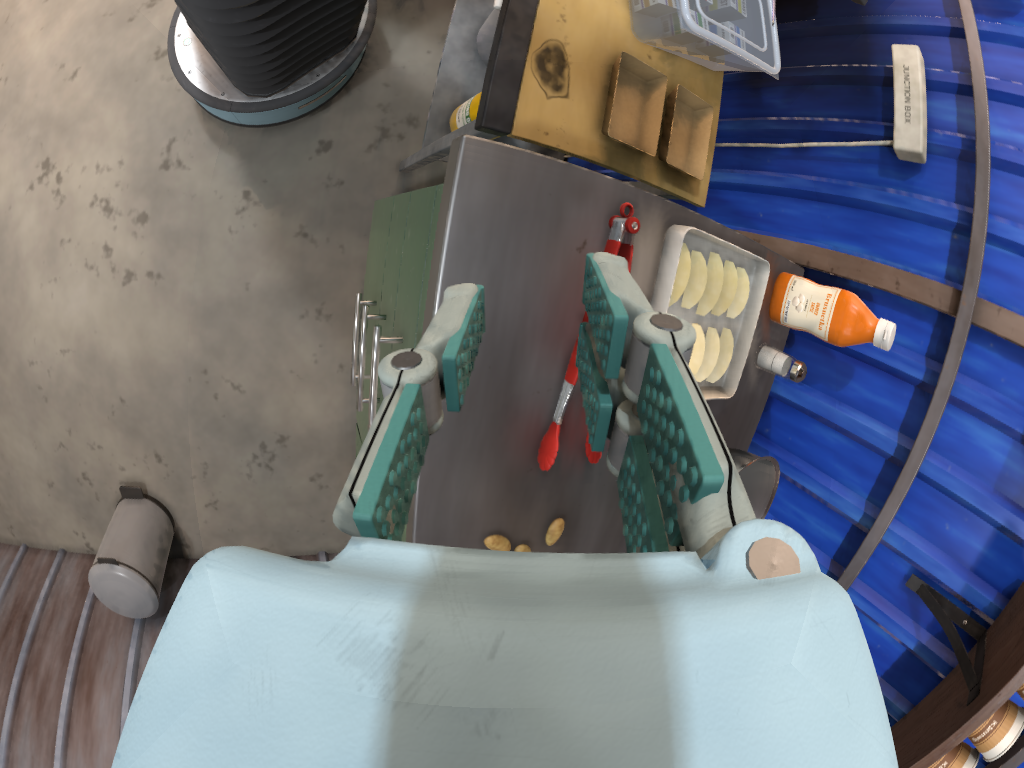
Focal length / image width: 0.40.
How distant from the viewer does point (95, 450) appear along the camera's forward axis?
856 mm

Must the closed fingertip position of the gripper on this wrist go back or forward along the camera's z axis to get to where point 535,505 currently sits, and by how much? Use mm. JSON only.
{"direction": "forward", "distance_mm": 344}

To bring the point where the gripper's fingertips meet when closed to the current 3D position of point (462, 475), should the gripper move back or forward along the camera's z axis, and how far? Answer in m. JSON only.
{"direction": "forward", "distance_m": 0.278}

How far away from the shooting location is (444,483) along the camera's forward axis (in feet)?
1.32

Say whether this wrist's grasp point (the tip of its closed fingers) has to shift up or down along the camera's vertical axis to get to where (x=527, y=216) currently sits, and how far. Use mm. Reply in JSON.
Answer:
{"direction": "up", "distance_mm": 127}

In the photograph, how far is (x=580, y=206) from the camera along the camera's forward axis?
13.80 inches

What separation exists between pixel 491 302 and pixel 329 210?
91.2 cm

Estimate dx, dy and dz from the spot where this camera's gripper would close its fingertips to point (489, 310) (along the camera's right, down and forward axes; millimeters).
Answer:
(-26, -48, 223)

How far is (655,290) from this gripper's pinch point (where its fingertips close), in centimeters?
33.6

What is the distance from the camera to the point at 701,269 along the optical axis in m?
0.43

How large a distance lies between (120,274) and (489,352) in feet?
3.88

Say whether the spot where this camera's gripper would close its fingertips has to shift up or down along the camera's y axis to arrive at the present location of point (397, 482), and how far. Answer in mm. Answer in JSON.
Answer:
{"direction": "down", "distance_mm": 35}

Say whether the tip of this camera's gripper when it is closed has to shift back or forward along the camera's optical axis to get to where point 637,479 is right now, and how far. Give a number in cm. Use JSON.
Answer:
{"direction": "back", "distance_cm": 4.2}

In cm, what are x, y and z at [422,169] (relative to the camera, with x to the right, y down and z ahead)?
(-25.9, -62.2, 106.8)

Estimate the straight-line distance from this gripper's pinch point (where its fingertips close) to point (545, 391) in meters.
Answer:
0.29

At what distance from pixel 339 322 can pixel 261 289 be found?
0.26 meters

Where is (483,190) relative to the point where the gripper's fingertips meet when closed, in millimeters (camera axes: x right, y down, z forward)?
(-29, -140, 178)

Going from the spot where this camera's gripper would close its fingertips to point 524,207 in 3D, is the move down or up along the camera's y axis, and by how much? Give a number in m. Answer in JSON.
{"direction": "up", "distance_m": 0.134}

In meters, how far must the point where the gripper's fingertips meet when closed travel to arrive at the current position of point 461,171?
0.23

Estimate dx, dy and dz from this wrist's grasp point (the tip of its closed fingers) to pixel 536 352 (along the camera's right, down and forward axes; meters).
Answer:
(0.017, -0.014, 0.261)
